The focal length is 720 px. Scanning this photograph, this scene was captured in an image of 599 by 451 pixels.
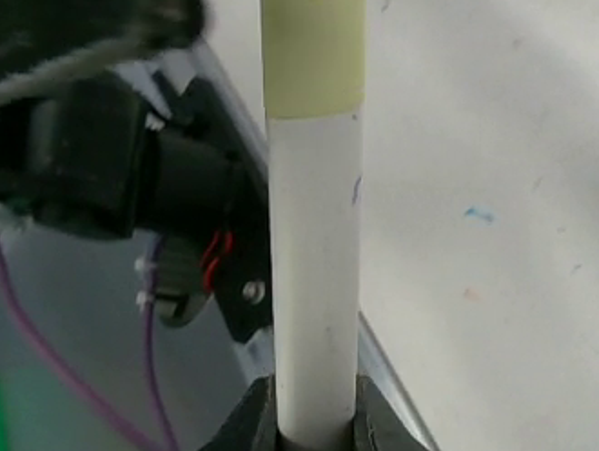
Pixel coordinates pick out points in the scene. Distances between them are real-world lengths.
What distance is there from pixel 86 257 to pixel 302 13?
0.585 m

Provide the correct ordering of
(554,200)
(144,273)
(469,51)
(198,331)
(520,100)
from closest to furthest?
1. (554,200)
2. (520,100)
3. (469,51)
4. (198,331)
5. (144,273)

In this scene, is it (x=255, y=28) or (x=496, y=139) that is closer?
(x=496, y=139)

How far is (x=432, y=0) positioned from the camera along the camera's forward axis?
372mm

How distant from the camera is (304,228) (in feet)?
0.294

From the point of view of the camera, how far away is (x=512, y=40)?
0.329 metres

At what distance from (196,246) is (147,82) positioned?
178 millimetres

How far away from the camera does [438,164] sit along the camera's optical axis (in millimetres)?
349

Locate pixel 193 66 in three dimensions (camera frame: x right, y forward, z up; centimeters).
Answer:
(-7.9, 54.4, 11.8)

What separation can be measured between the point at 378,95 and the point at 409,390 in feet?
0.521

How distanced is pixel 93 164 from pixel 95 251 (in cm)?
25.9

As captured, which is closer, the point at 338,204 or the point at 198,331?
the point at 338,204

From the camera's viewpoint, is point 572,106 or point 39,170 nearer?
point 572,106

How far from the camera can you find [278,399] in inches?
4.45

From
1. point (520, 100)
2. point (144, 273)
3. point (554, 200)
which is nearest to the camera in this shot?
point (554, 200)

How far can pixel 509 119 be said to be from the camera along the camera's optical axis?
322mm

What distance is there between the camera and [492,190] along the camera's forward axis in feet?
1.057

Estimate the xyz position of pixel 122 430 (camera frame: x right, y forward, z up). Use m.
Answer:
(-0.132, 0.528, -0.152)

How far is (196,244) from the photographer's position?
461mm

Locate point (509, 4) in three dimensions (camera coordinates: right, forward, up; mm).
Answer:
(98, 335, 103)

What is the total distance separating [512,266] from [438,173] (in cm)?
6.5

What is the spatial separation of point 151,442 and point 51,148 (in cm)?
23.1

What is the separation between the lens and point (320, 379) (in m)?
0.102
